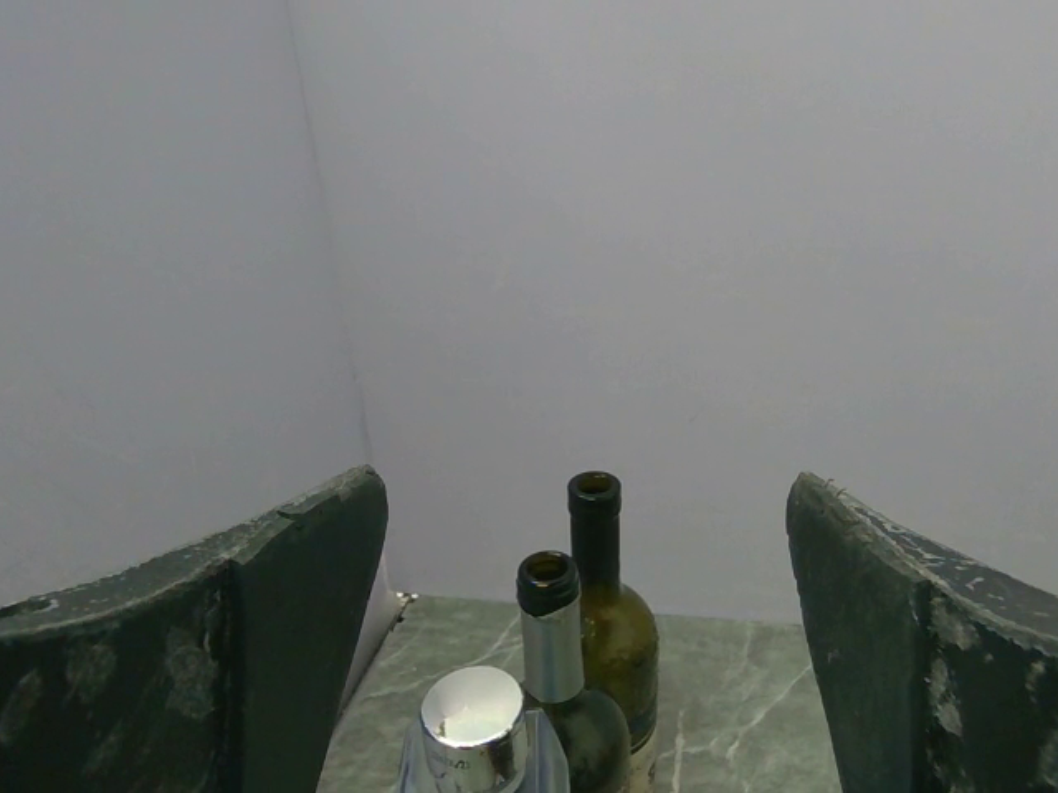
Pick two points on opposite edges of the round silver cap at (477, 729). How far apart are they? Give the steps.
True size ≈ 3.0 cm
Edge pixels: (424, 737), (523, 724)
Size in pixels = sqrt((523 - 424)^2 + (737 - 724)^2) = 100 px
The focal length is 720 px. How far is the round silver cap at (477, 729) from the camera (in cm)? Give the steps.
Distance from the camera = focal length * true size / size in pixels = 720 * 3.0 / 100 = 21.6 cm
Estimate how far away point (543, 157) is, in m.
0.567
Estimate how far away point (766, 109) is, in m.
0.531
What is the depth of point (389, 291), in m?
0.630
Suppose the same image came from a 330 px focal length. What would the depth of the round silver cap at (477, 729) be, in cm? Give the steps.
Distance from the camera = focal length * true size / size in pixels = 330 * 3.0 / 100 = 9.9 cm
